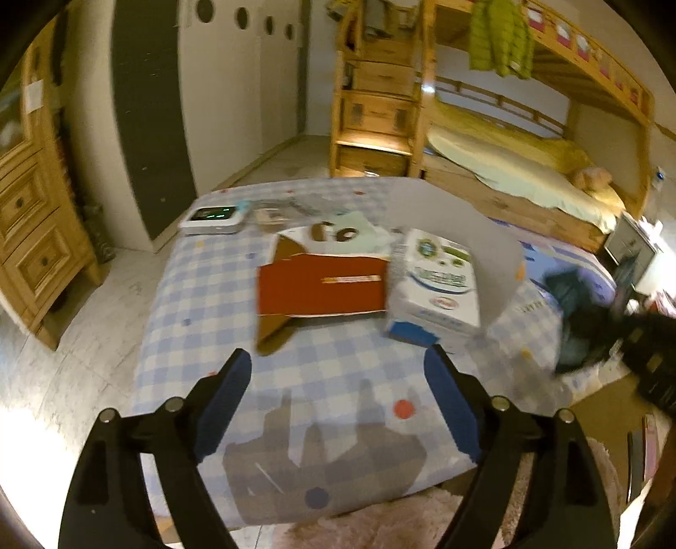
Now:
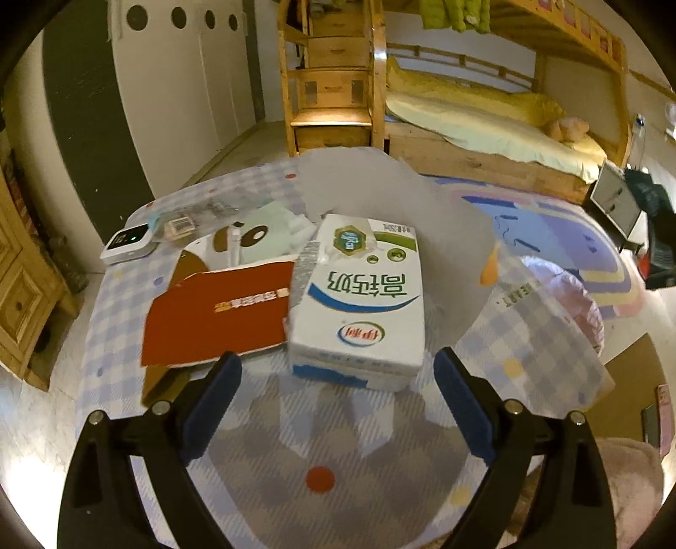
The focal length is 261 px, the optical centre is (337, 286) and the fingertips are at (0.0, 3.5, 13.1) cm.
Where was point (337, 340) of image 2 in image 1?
[430, 304]
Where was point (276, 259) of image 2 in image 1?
[366, 255]
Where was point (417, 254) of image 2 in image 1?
[470, 264]
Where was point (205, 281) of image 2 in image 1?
[311, 260]
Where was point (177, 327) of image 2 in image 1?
[292, 289]
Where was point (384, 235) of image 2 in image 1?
[448, 249]
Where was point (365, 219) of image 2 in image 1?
[436, 236]
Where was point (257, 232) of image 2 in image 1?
[348, 232]
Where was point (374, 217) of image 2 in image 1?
[442, 236]
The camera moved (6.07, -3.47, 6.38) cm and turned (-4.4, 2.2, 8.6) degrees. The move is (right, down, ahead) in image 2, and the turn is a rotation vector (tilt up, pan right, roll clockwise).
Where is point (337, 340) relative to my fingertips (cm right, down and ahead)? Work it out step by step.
Same point in image 1: (430, 304)
Lens distortion: too large to triangulate
Estimated depth ≈ 11.6 cm
Right of the camera = (x - centre x) * depth / focal length = (337 - 337) * 11.6 / 261 = 0.0 cm
Down from the camera = (y - centre y) * depth / focal length = (340 - 286) * 11.6 / 261 = 2.4 cm
From the fingertips = (right, down, depth) - fingertips = (0.0, 2.4, 11.6) - (0.0, 3.5, 13.1) = (0.0, -1.1, -1.5) cm
Would the fingertips close on that exact spot? maybe
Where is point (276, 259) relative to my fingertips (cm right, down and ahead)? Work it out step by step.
Same point in image 1: (366, 255)
Lens distortion: small
Corrected for the turn = (366, 255) rotated by (4.4, -2.2, -8.6) degrees = (350, 231)
Parallax in x = 350 - 276 = 74 px
Pixels from centre = 350 - 337 = 13 px
Depth = (focal length * move right - pixels from centre * move ahead) / parallax = (261 * 6.07 - 13 * 6.38) / 74 = (1584.27 - 82.94) / 74 = 1501.33 / 74 = 20.3 cm
Right of the camera ≈ -4.9 cm
Down from the camera ≈ -2.1 cm
From the fingertips = (right, down, depth) - fingertips = (-4.9, -2.1, 20.3) - (0.0, 3.5, 13.1) = (-4.9, -5.6, 7.2) cm
Would the fingertips close on that exact spot? no
